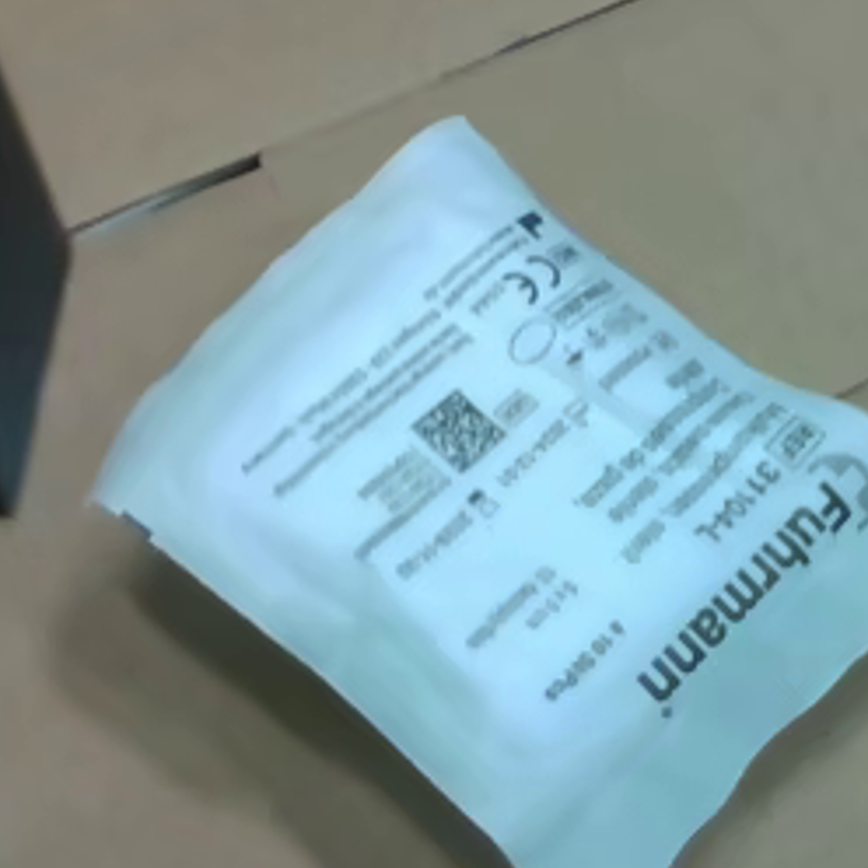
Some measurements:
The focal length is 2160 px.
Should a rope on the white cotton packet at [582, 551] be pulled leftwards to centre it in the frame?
Yes
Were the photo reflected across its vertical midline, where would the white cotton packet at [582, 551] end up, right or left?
Left
